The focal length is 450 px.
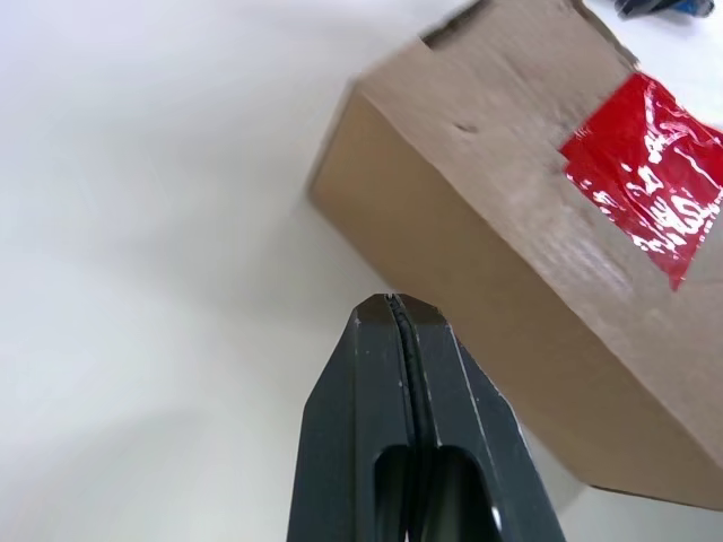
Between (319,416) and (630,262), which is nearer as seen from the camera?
(319,416)

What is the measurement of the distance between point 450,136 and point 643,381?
0.253 feet

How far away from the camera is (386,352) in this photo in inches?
2.66

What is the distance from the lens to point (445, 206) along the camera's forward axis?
11.5cm

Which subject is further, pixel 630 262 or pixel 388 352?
pixel 630 262

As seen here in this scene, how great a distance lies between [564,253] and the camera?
4.46 inches

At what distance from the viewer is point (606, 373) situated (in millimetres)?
111

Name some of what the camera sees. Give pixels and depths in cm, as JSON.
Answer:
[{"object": "box", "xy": [497, 248], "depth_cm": 11.2}]

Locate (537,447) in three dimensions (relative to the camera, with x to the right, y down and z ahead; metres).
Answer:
(0.060, 0.060, 0.151)

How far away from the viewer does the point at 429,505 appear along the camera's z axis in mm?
60

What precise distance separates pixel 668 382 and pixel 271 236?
11.9 cm

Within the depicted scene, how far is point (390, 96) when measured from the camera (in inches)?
4.46

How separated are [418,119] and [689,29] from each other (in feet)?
0.859

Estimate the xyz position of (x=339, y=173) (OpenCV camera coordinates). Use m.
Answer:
(-0.007, -0.031, 0.138)

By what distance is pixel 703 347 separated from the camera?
11.5 cm

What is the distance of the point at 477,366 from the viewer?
68mm
